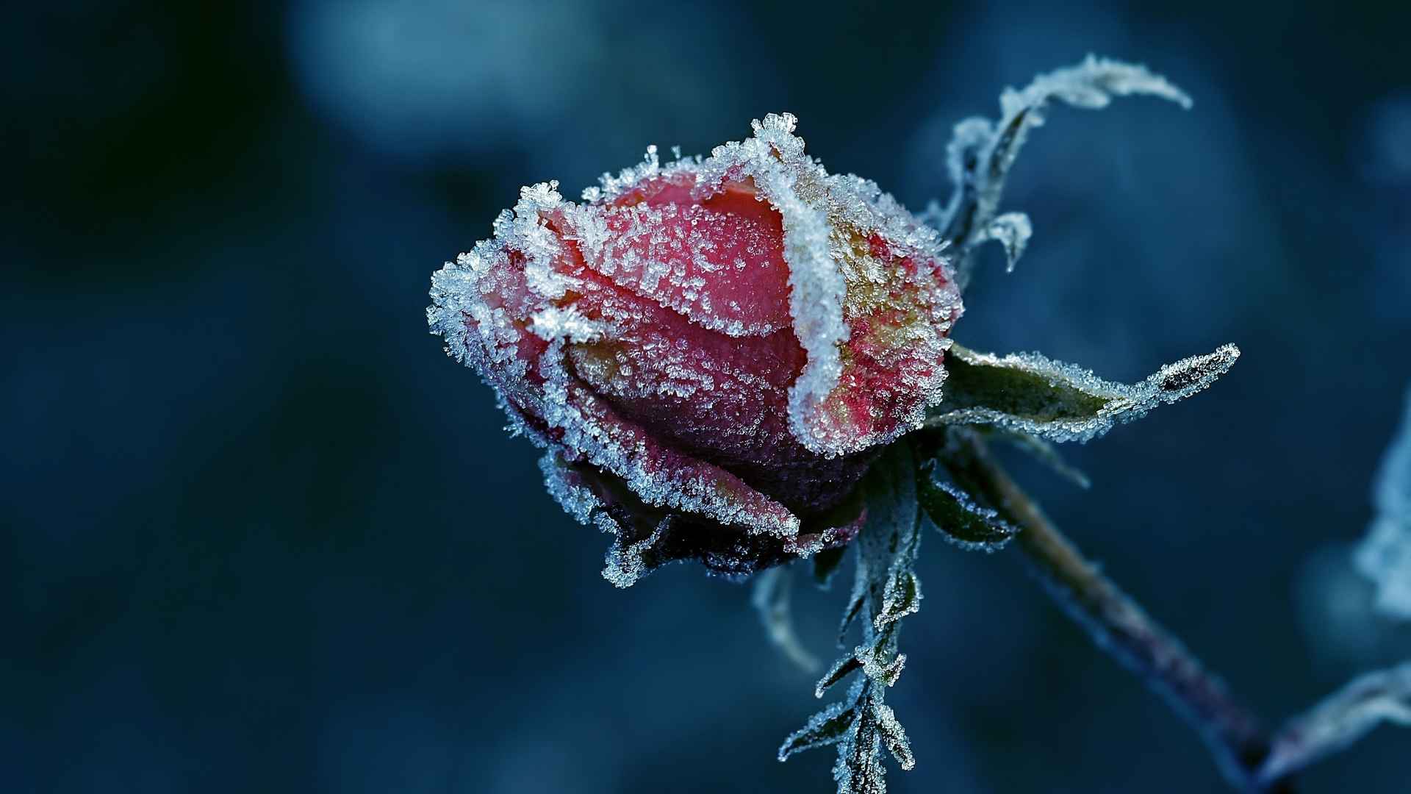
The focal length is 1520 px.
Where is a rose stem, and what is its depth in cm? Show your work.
Position in the image: (1116, 619)
Opposite edges: (952, 430), (1283, 792)
Size in pixels = √((1283 - 952)² + (792 - 430)²) = 491 px
True size ≈ 3.8 cm
Depth = focal length · true size / size in pixels = 1520 · 3.8 / 491 = 11.8 cm
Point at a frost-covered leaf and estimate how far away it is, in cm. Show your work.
Position in the image: (1064, 393)
Opposite edges: (932, 410), (1228, 370)
Size in pixels = √((1228 - 932)² + (410 - 370)²) = 299 px
True size ≈ 1.7 cm
Depth = focal length · true size / size in pixels = 1520 · 1.7 / 299 = 8.6 cm
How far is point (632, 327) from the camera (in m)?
0.077
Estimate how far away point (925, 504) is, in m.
0.089
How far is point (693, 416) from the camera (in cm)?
7.9
